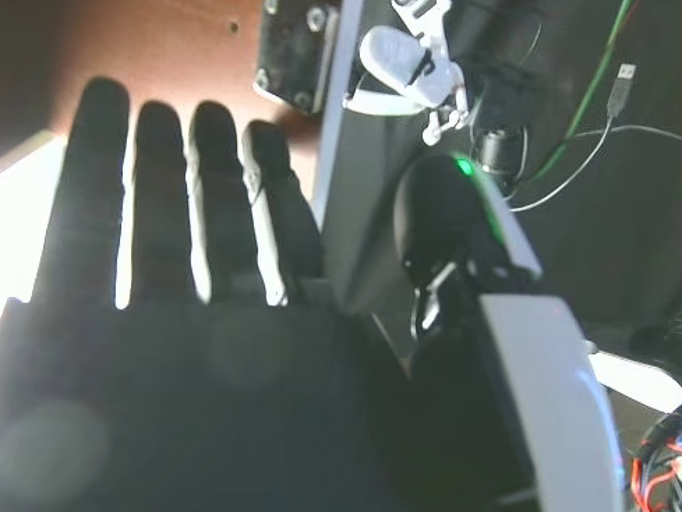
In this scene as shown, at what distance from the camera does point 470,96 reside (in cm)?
45.7

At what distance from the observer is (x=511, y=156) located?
1.686 ft

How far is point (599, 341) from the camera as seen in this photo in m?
0.500

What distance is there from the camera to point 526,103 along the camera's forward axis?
1.591 feet

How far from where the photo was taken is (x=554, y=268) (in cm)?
107.8
